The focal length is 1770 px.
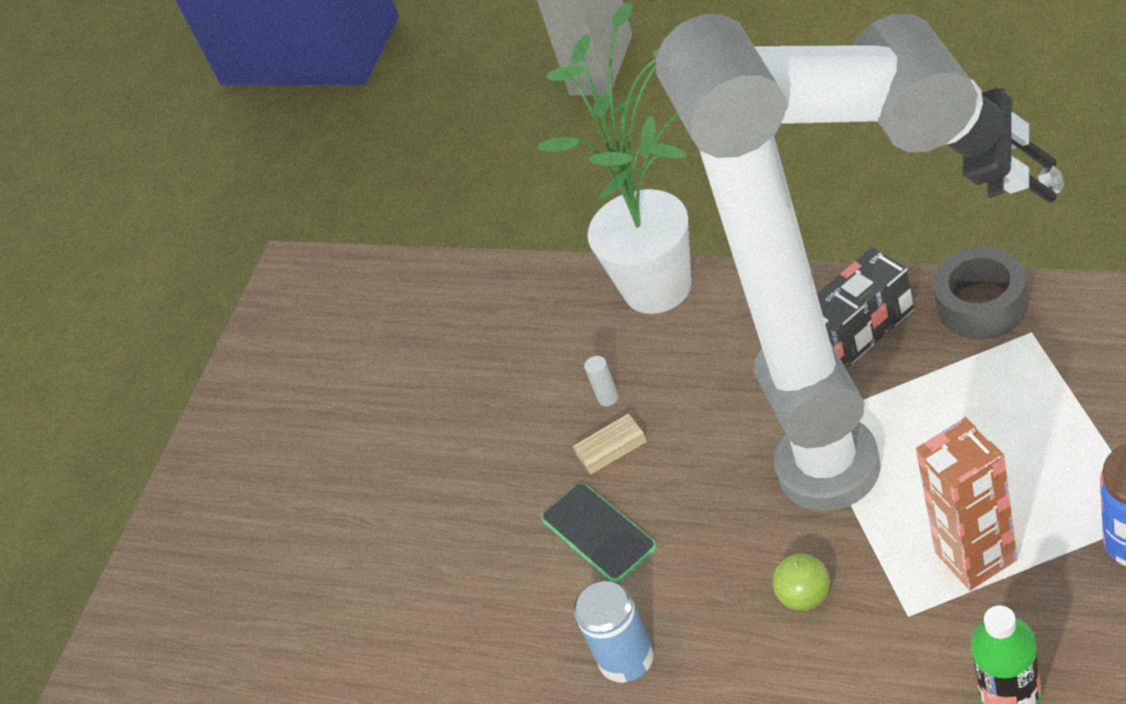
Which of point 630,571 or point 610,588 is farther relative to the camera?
point 630,571

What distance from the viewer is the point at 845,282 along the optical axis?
7.304 feet

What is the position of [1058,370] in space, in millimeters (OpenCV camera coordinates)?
(604, 23, 2157)

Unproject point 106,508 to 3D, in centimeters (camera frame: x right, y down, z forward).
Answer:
(-86.8, 29.7, 336.0)

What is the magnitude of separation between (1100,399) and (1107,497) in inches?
9.85

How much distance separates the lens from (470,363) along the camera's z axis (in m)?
2.42

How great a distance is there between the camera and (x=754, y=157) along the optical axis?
5.618 ft

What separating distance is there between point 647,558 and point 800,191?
1.45m

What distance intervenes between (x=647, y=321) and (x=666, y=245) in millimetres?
133

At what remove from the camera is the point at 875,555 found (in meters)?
2.06

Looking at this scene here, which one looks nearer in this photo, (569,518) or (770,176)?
(770,176)

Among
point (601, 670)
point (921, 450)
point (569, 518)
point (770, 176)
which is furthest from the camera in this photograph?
point (569, 518)

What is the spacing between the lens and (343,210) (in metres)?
3.73

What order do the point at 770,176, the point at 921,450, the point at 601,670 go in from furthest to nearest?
the point at 601,670
the point at 921,450
the point at 770,176

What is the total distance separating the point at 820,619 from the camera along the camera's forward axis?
2.02 metres

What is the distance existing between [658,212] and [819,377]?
0.45 metres

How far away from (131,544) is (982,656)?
3.778 ft

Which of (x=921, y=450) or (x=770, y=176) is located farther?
(x=921, y=450)

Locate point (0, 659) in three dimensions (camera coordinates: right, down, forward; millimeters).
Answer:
(-1014, 554, 3188)

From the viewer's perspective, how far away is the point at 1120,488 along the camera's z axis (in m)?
1.87

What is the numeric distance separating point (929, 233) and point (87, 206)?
1.88 metres

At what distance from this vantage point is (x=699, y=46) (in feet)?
5.44

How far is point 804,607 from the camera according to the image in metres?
2.00
